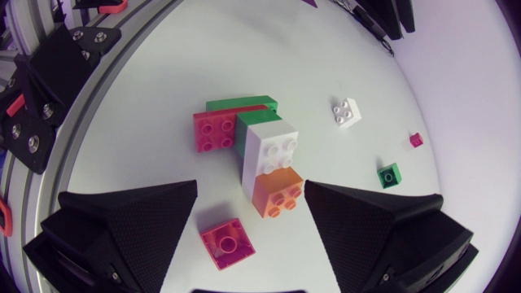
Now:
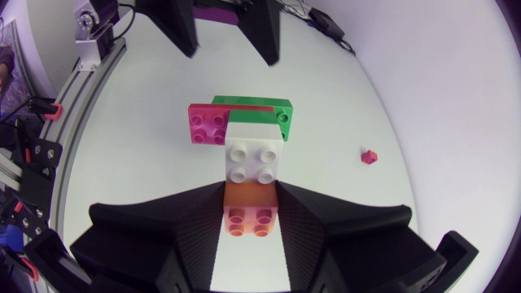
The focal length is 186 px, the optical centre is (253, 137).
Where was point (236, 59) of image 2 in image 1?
[310, 24]
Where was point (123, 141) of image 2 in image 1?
[205, 53]
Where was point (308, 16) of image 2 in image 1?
[353, 12]
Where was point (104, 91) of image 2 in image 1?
[177, 10]
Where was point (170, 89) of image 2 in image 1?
[256, 25]
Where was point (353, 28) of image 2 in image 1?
hidden
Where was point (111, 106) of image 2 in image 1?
[187, 22]
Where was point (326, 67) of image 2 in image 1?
[376, 56]
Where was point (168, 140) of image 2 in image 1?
[262, 65]
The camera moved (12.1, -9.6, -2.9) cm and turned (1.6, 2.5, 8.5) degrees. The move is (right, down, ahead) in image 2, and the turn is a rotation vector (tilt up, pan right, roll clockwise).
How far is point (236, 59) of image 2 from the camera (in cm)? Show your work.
Same point in image 1: (310, 24)
Lens distortion: too large to triangulate
Estimated depth ≈ 42.2 cm
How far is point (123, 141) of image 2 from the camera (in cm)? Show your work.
Same point in image 1: (205, 53)
Lens distortion: too large to triangulate
Estimated depth ≈ 24.2 cm
